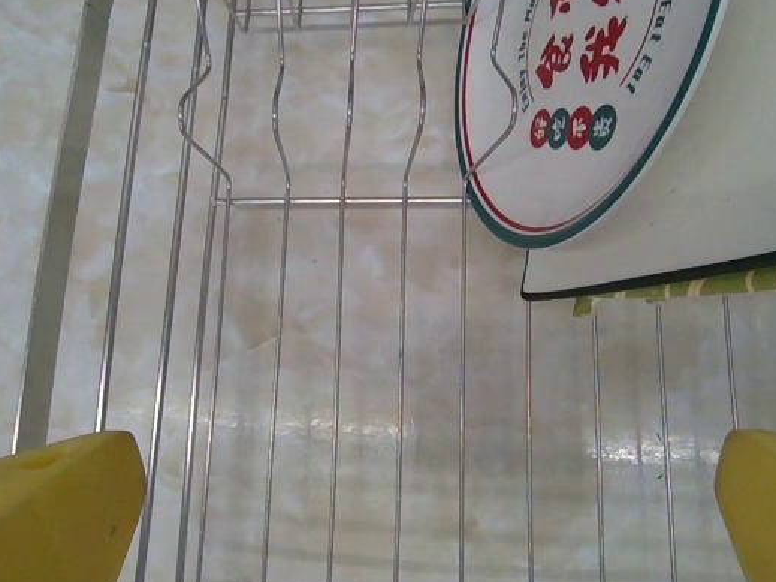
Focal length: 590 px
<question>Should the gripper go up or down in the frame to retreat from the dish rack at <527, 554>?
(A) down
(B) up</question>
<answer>(B)</answer>
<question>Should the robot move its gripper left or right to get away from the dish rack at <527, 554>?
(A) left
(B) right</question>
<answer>(A)</answer>
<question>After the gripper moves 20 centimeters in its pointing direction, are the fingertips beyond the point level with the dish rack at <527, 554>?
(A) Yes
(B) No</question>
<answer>(A)</answer>
